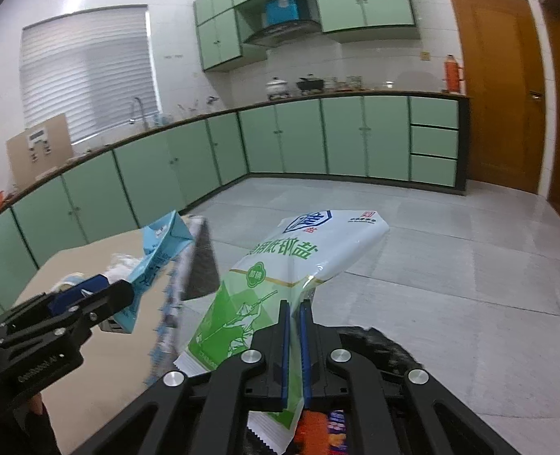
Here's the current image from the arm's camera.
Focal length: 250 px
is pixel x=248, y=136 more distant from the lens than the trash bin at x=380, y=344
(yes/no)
yes
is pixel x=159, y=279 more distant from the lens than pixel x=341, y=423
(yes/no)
no
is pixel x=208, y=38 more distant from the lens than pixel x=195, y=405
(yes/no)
yes
